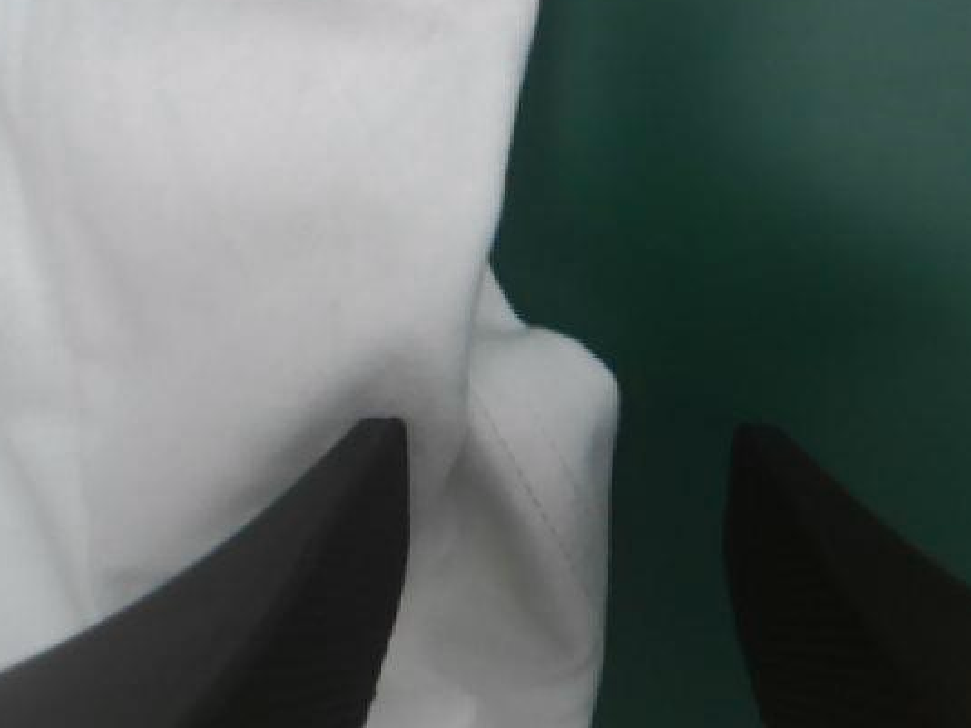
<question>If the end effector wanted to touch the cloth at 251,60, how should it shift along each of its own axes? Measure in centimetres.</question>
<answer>You'd move 4.3 cm to the left, 5.4 cm up and 2.1 cm forward.</answer>
